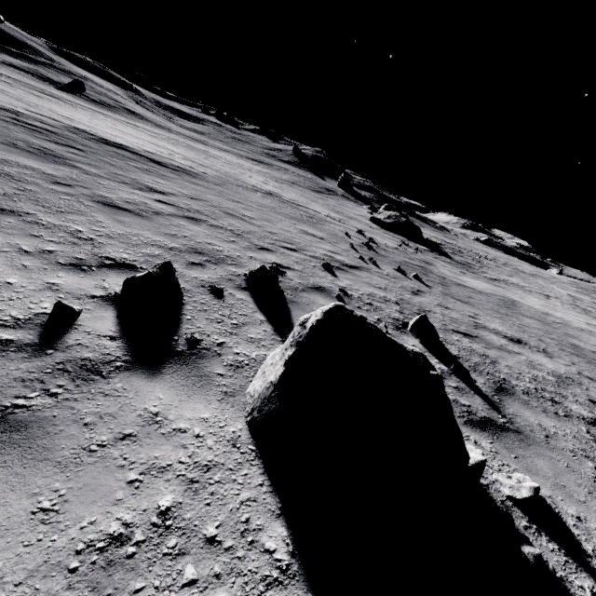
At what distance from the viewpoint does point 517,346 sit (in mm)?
8648

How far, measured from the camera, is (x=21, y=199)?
206 inches

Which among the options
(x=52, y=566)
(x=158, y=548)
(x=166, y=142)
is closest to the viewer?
(x=52, y=566)

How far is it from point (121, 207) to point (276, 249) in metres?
3.87

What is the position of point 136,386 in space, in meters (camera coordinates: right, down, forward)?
(-1.43, 0.79, 2.65)

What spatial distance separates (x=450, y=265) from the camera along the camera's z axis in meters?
22.6

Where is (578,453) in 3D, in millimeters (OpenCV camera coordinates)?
(4269, 2372, 4531)

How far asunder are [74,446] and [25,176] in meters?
7.04

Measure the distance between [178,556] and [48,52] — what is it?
84.4 meters

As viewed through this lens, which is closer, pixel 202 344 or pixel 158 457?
pixel 158 457

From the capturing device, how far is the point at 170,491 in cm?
200

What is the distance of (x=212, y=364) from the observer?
3.29 metres

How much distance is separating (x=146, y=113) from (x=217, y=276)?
58537 millimetres

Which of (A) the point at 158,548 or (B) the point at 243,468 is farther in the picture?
(B) the point at 243,468

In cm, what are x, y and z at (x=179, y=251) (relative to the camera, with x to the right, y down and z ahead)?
(-231, -90, 580)

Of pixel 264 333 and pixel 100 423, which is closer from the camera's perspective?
pixel 100 423

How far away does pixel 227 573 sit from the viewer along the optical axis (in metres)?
1.73

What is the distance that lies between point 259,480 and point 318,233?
39.0ft

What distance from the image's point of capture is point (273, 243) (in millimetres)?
8938

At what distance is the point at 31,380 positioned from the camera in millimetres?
2330

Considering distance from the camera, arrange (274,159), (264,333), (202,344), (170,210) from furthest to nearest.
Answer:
(274,159) → (170,210) → (264,333) → (202,344)

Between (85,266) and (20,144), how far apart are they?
7522 millimetres

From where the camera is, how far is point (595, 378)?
8.63 metres
